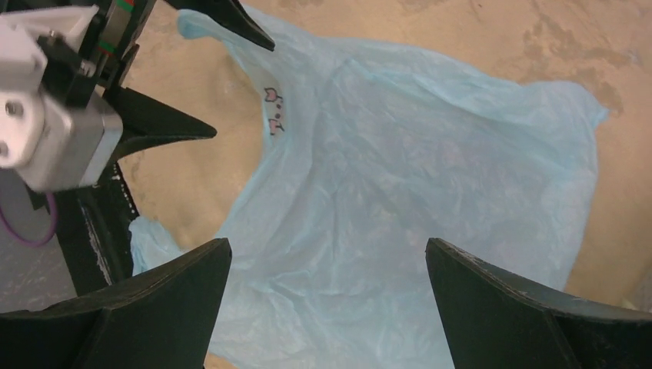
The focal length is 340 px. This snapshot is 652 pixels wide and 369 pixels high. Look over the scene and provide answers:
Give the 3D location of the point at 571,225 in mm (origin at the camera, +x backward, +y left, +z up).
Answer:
(-270, -196, -30)

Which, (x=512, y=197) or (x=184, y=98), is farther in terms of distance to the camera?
(x=184, y=98)

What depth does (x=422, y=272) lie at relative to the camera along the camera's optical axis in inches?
11.74

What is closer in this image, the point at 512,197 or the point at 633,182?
the point at 512,197

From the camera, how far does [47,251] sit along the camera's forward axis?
42.7 cm

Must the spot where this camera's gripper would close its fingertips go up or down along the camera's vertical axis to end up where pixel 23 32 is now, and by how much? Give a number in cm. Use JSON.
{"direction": "up", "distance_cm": 8.6}

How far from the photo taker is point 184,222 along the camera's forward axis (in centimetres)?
40.4

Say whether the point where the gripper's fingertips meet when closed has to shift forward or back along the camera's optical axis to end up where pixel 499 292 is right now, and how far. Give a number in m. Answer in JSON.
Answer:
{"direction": "back", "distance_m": 0.063}

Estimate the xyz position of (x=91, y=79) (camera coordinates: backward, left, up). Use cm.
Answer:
(-13.1, 9.5, 4.3)

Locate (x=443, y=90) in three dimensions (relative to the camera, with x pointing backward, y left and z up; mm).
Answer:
(-313, -104, 93)

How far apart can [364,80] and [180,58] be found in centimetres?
26.5

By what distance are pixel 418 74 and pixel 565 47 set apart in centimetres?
16.9

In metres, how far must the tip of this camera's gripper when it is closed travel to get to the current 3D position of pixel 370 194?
0.17

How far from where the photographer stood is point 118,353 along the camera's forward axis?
0.07m

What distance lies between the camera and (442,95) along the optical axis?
0.31 m

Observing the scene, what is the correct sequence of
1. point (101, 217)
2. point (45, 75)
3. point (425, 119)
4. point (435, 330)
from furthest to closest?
point (101, 217), point (425, 119), point (435, 330), point (45, 75)

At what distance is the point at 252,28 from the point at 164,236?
0.28 m

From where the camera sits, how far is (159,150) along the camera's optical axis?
16.64 inches

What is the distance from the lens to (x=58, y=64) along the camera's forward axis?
123mm

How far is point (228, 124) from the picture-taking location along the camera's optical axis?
0.41 meters

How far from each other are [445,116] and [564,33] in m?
0.17

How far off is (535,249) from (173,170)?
401 millimetres

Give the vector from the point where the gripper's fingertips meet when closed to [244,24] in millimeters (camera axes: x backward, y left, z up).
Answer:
(-76, 58, 138)

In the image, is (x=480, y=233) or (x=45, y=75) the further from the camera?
(x=480, y=233)

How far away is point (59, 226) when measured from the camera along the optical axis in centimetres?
42.8

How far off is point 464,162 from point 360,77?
0.13 m

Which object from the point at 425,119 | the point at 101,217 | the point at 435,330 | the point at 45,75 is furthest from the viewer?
the point at 101,217
